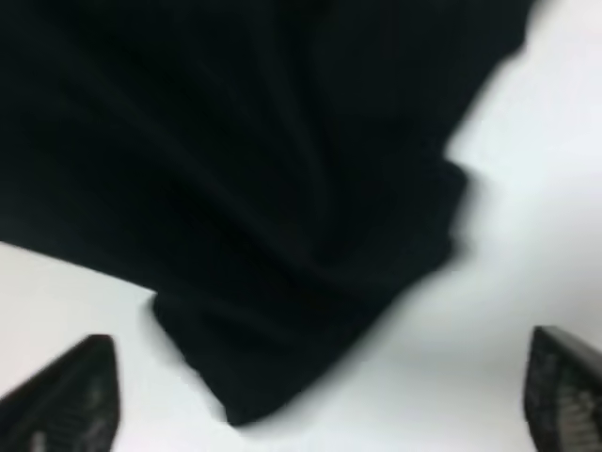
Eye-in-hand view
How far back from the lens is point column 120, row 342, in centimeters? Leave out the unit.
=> 30
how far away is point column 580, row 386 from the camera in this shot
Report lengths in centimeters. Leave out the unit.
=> 10
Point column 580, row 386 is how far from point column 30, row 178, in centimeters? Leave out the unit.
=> 25
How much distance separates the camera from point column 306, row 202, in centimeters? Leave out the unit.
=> 29
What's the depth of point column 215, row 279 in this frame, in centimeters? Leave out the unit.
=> 29
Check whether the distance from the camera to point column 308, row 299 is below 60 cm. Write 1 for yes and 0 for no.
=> 1
